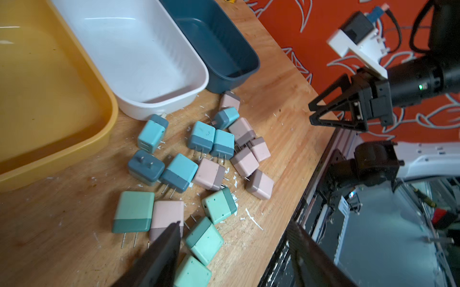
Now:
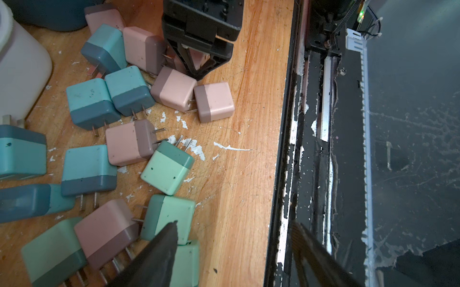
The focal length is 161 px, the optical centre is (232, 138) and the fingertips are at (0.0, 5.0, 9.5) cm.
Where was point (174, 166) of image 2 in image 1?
[226, 207]
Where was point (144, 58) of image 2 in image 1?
[240, 136]
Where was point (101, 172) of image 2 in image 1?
[188, 180]
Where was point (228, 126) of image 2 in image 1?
[257, 204]
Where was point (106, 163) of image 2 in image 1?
[192, 177]
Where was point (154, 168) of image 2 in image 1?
[215, 200]
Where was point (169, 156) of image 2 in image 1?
[227, 200]
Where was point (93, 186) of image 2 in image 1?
[180, 185]
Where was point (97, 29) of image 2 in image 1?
[230, 107]
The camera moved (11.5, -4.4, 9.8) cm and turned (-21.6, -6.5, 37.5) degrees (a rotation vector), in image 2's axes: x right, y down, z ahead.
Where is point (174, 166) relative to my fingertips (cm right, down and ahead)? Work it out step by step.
Same point in image 1: (226, 207)
Lens distortion: small
With the camera's turn undone = (226, 207) rotated by (21.6, 6.5, -37.5) degrees = (265, 131)
Shift in x = 265 - 174 = 91 px
Pixels from centre = 265 - 232 = 33 px
Depth = (focal length · move right - pixels from centre · move ahead) / shift = (161 · 11.5 - 33 · 9.8) / 91 = (1851.5 - 323.4) / 91 = 1528.1 / 91 = 16.8 cm
Right of the camera ≈ -6.0 cm
Down from the camera ≈ 2.7 cm
From the fingertips = (right, down, depth) - fingertips = (-6.0, 2.7, 16.8) - (0.0, 5.0, 9.5) = (-6.0, -2.3, 7.3) cm
If I closed now, would that point be between the fingertips? no
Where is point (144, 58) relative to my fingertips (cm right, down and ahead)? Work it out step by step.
Same point in image 1: (240, 136)
Lens distortion: small
With the camera's turn undone = (240, 136) rotated by (21.6, 6.5, -37.5) degrees = (235, 65)
Shift in x = 235 - 144 = 91 px
Pixels from centre = 235 - 232 = 3 px
Depth = (focal length · move right - pixels from centre · move ahead) / shift = (161 · 11.5 - 3 · 9.8) / 91 = (1851.5 - 29.4) / 91 = 1822.1 / 91 = 20.0 cm
Right of the camera ≈ -11.0 cm
Down from the camera ≈ -9.4 cm
From the fingertips = (right, down, depth) - fingertips = (-11.0, -9.4, 20.0) - (0.0, 5.0, 9.5) = (-11.0, -14.4, 10.5) cm
If I closed now, would that point be between the fingertips? no
